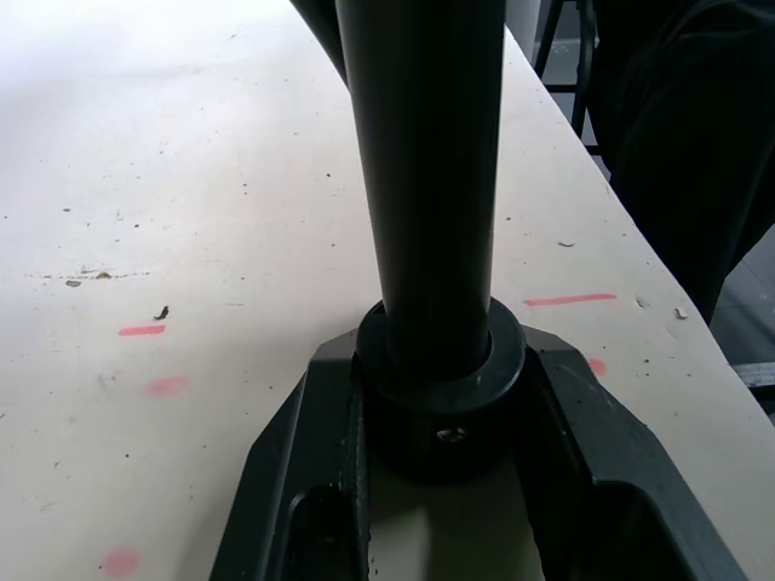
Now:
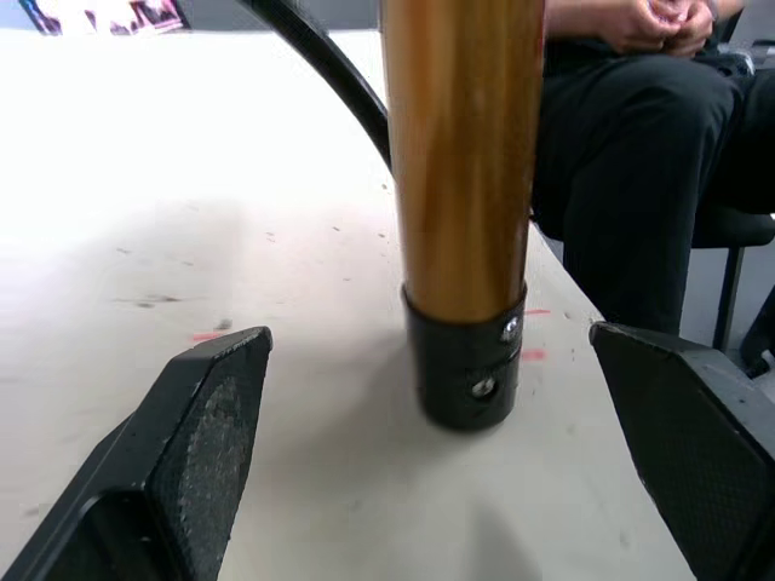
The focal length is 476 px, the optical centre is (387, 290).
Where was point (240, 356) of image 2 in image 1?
on the gripper
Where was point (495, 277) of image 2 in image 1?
moved
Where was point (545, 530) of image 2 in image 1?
out of view
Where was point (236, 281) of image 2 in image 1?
[185, 247]
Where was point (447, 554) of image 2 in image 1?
out of view
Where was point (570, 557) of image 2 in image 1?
out of view
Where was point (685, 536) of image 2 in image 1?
on the gripper
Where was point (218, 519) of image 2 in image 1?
on the gripper
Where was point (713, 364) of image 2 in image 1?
on the gripper
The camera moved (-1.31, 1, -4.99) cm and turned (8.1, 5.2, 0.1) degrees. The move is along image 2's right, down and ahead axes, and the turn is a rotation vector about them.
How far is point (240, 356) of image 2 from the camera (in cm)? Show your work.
In image 1: it moves with the camera, so can't triangulate
Depth by eye ~ 8.4 cm
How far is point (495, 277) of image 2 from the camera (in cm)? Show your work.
In image 1: it moved, so can't triangulate
Depth by eye ~ 10.4 cm
